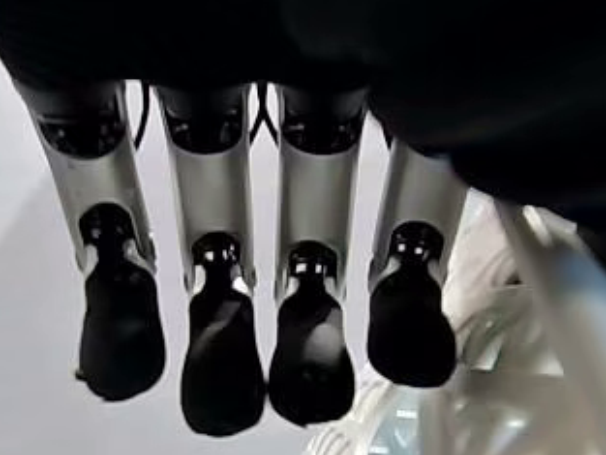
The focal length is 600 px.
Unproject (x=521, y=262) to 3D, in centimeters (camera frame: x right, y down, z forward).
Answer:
(2.9, 0.5, 8.3)

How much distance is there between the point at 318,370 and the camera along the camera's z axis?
0.329 ft

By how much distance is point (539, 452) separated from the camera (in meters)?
0.078

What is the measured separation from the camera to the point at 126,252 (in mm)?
109

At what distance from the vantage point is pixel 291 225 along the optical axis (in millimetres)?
126

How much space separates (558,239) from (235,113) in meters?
0.063

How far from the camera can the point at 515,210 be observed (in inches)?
3.46

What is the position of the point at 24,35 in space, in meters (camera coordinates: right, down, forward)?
(-0.030, -0.020, 0.069)

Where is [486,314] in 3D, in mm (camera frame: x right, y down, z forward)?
(30, 14, 100)

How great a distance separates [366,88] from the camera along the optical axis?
2.64 inches

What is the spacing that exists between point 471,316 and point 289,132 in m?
0.046

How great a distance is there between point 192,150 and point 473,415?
7.3 centimetres

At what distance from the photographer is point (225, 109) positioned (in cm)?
11.5

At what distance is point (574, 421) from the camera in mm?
74

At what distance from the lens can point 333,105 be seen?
3.92 inches

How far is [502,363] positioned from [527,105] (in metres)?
0.049

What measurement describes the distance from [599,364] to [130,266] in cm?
7.7
